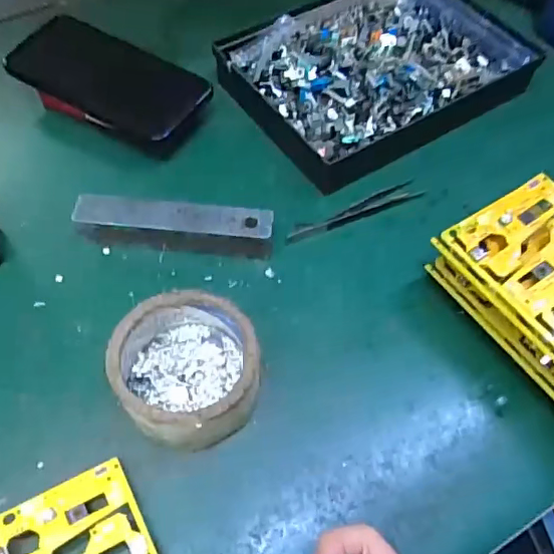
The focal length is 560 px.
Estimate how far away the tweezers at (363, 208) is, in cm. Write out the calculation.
Opposite edges: (286, 243), (423, 191)
Real span parallel to the image plane: about 11.0 cm
Span in pixels = sqrt((423 - 286)^2 + (243 - 191)^2) = 147 px
Distance from the camera = focal length * real span / span in pixels = 560 * 11.0 / 147 = 41.9 cm
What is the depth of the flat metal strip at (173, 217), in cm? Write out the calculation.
Opposite edges: (74, 208), (272, 225)
Real span parallel to the image plane: about 14.2 cm
Span in pixels = sqrt((272 - 74)^2 + (225 - 208)^2) = 199 px
Distance from the camera = focal length * real span / span in pixels = 560 * 14.2 / 199 = 40.0 cm
